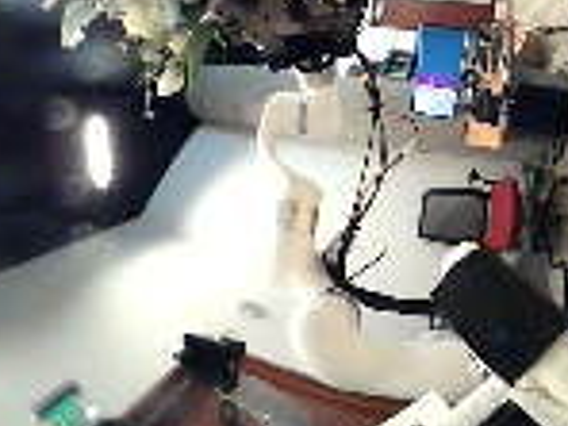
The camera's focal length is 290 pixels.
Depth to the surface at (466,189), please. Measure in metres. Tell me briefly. Roughly 2.03 m.
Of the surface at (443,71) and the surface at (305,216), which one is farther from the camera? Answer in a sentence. The surface at (443,71) is further away.
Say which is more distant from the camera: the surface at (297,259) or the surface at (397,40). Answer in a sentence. The surface at (397,40) is deeper.
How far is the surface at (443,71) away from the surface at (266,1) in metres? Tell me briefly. Just about 1.84 m.
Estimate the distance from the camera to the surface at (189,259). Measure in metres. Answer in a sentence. I'd estimate 2.45 m.
